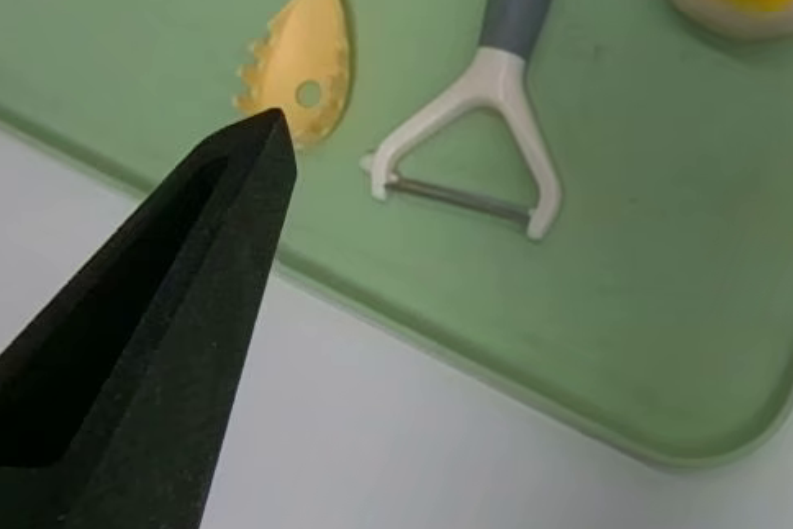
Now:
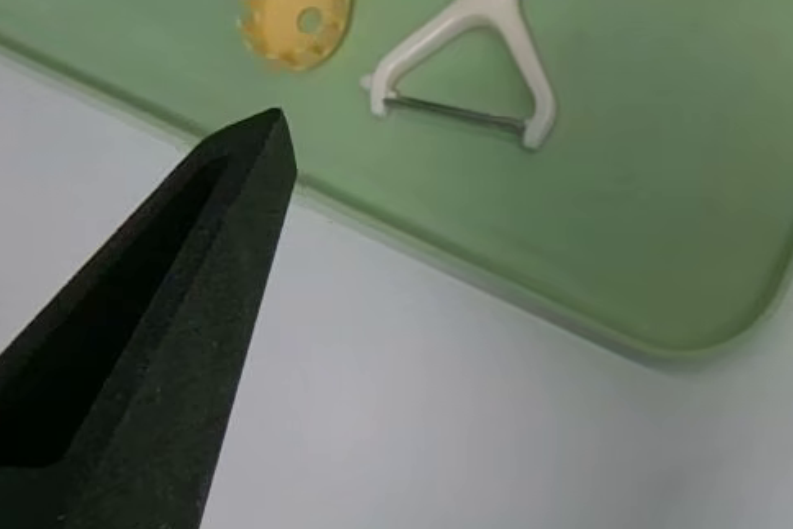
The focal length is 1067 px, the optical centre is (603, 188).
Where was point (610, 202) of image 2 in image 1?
[617, 296]
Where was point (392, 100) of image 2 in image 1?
[393, 184]
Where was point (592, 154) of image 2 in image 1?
[599, 245]
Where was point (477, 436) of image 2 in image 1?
out of view
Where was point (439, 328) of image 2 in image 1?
[442, 423]
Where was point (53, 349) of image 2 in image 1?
on the gripper
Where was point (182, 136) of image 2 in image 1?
hidden
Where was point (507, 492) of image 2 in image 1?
out of view
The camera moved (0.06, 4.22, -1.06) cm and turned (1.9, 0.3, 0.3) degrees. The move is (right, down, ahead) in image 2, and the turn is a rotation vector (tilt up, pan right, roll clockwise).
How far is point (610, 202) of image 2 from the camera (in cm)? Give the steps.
Match in image 1: (617, 296)
Lens distortion: small
Without the rotation = (617, 296) rotated by (-1.9, -0.3, -0.3) degrees = (612, 332)
Shift in y = 332 - 202 = 130 px
Pixels from centre = 332 - 188 = 144 px
Depth = (focal length * move down - pixels from centre * move ahead) / shift = (1067 * 4.22 - 144 * (-1.06)) / 130 = (4502.74 - (-152.64)) / 130 = 4655.38 / 130 = 35.8 cm
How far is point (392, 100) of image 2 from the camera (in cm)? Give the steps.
Match in image 1: (393, 184)
Lens distortion: small
Without the rotation = (393, 184) rotated by (-1.9, -0.3, -0.3) degrees = (387, 221)
Shift in y = 221 - 100 = 121 px
Pixels from centre = 221 - 188 = 33 px
Depth = (focal length * move down - pixels from centre * move ahead) / shift = (1067 * 4.22 - 33 * (-1.06)) / 121 = (4502.74 - (-34.98)) / 121 = 4537.72 / 121 = 37.5 cm
